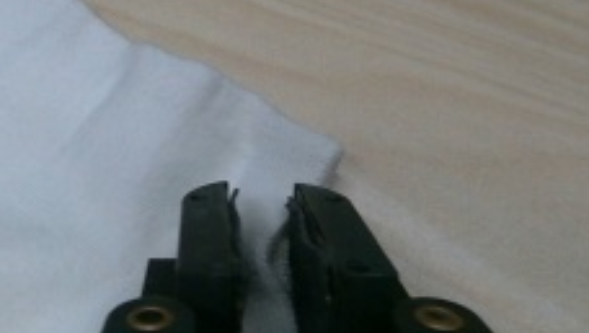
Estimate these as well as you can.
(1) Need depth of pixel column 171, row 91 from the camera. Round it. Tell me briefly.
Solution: In camera coordinates, pixel column 171, row 91 has a depth of 11 centimetres.
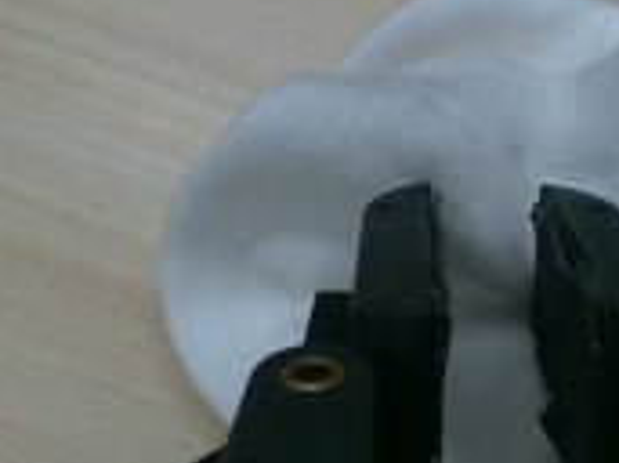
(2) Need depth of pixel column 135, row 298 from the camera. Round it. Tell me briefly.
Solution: In camera coordinates, pixel column 135, row 298 has a depth of 13 centimetres.
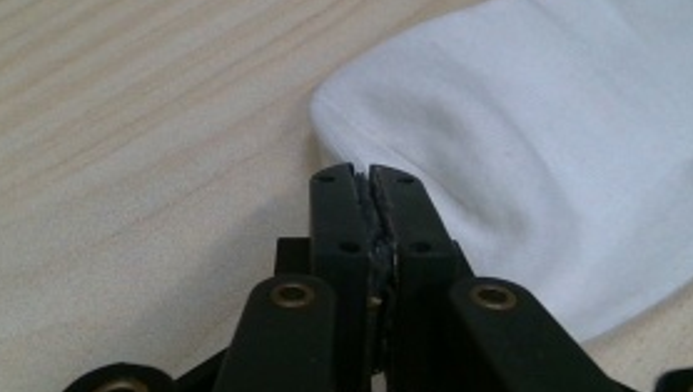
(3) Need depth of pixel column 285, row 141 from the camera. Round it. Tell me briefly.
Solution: In camera coordinates, pixel column 285, row 141 has a depth of 12 centimetres.
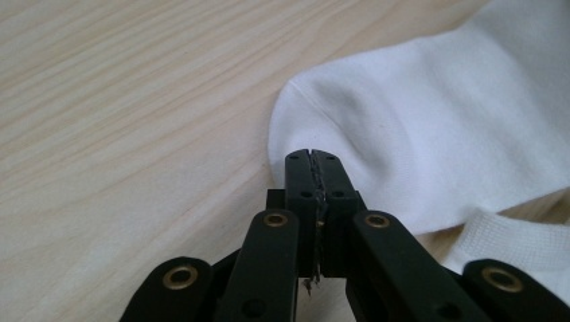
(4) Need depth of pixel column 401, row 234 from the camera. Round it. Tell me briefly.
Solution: In camera coordinates, pixel column 401, row 234 has a depth of 6 centimetres.
